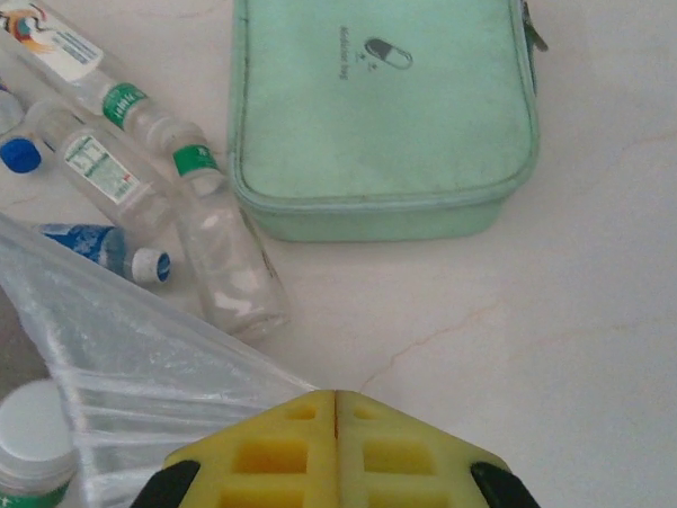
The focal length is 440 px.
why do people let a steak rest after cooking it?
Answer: resting helps the meat hold on to its juices when you slice it.
Now find how far the spot at pixel (473, 416) is from the mint-green pouch seen at (382, 97). In millimeters, please.
Answer: 260mm
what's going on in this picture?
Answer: a yellow gripper is pulling at a clear plastic bag on a pale marble-look surface, with a mint-green zip case and several clear plastic bottles nearby.
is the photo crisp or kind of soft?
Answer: it's a bit soft and grainy, though you can still make out the main objects.
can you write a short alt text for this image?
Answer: yellow gripper jaws at a sheet of clear plastic beside small bottles and a green zip case.
